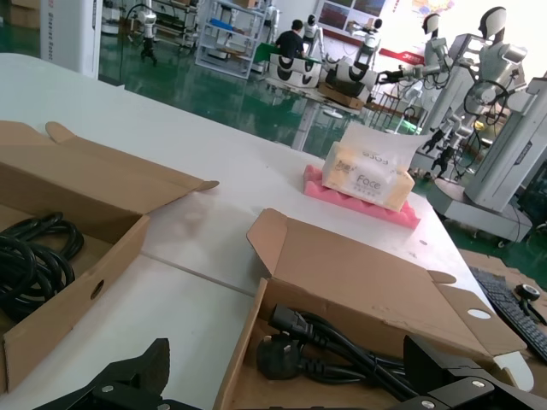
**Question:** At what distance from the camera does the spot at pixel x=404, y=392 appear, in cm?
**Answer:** Around 28.0 centimetres

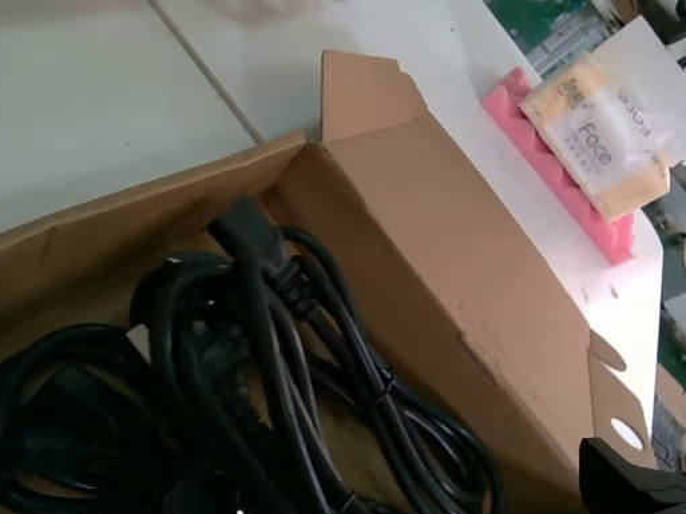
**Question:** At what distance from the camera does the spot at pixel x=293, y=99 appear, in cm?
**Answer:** Around 33.9 centimetres

